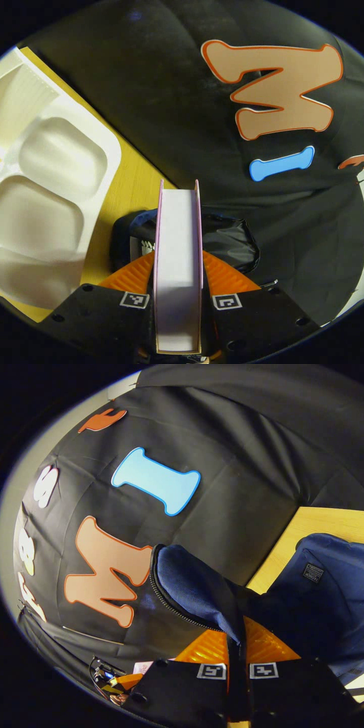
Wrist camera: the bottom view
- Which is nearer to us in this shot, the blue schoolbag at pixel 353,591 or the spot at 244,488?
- the blue schoolbag at pixel 353,591
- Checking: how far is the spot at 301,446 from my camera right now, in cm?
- about 34 cm
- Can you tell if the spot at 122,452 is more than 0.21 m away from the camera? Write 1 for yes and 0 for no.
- 1
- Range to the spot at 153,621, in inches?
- about 21 in
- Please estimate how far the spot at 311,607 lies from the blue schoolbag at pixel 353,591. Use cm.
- about 8 cm
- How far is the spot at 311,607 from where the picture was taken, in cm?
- about 17 cm
